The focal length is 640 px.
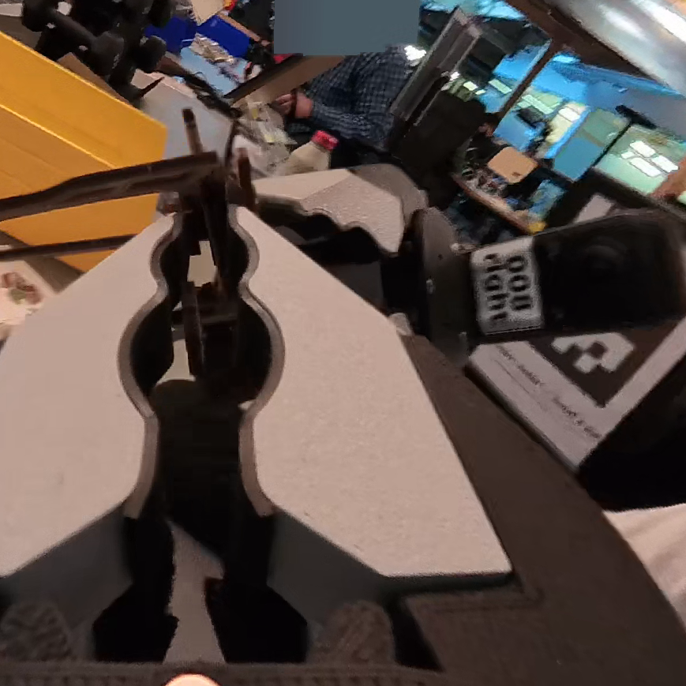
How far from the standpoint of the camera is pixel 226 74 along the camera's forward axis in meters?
2.073

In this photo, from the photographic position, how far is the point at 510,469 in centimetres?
8.2

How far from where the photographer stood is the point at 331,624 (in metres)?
0.064

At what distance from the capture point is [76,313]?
0.309ft

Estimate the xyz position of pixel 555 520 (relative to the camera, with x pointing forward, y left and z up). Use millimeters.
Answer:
(78, -22, -18)

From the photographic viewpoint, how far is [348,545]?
70mm

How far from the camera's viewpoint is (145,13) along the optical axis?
1012mm

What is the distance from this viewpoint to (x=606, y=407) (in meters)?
0.803

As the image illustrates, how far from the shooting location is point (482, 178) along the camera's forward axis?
190.98 inches

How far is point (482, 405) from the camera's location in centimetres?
9.1
